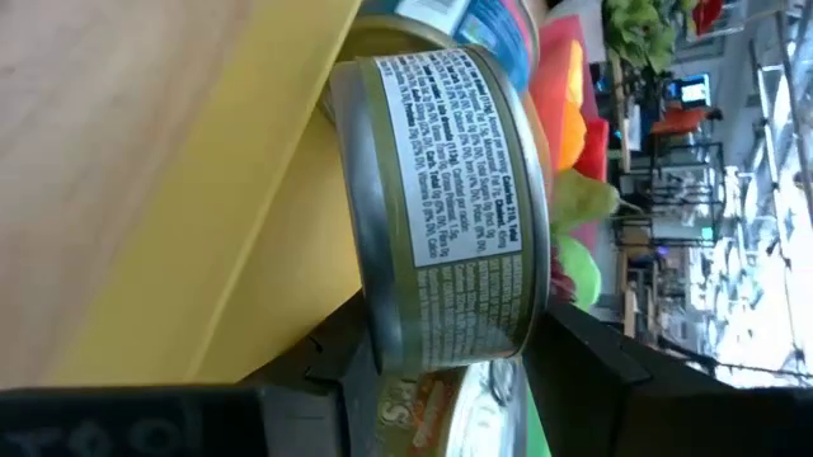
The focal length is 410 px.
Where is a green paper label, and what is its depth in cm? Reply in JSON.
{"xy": [445, 210], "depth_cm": 7.8}
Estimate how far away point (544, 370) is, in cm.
8.4
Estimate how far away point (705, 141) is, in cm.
381.7
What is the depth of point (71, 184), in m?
0.107
